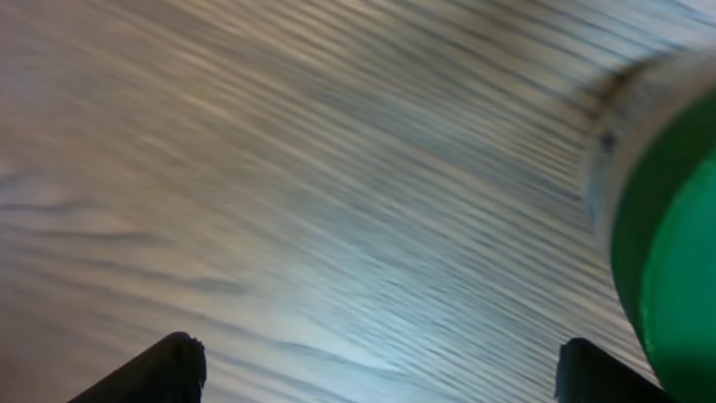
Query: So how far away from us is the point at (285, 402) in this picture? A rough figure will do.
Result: 21 centimetres.
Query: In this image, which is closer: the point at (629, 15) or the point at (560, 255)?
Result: The point at (629, 15).
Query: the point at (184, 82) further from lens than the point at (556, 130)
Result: Yes.
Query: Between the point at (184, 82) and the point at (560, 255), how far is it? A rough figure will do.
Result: 15 centimetres.
